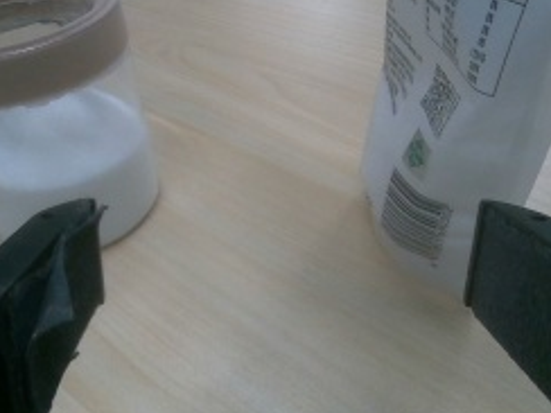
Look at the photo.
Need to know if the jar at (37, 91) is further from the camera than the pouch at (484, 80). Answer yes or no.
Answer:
yes
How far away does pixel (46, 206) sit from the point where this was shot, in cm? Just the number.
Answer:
18
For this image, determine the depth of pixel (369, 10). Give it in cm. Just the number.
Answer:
38
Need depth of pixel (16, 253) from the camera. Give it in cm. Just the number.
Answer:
7
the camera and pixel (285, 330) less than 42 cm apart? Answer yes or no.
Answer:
yes
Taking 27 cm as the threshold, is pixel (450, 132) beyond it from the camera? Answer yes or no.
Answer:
no
